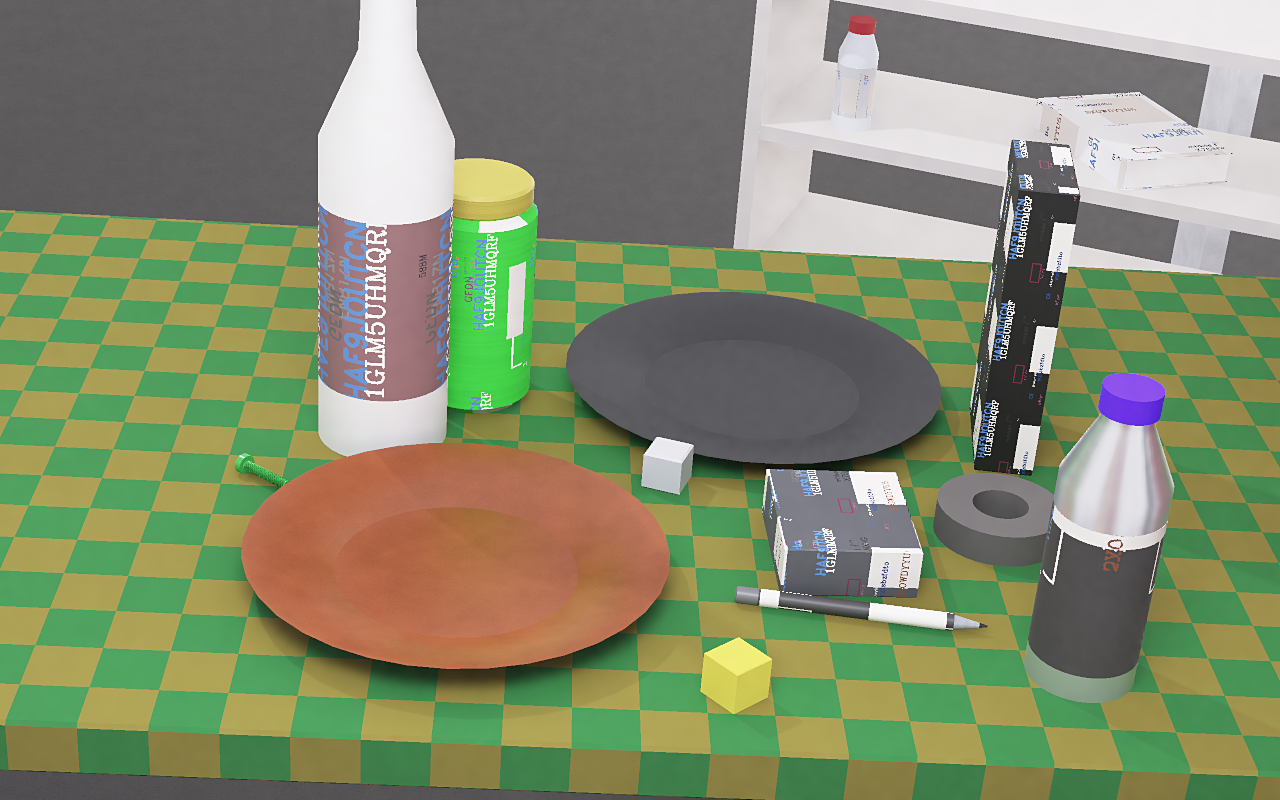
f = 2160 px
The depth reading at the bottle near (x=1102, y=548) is 1.0m.
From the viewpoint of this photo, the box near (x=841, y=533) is 1.2m away.
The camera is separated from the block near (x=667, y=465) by 1.2m.
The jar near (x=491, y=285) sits 1.3m from the camera.
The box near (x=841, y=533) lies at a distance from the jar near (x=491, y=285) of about 0.3m.
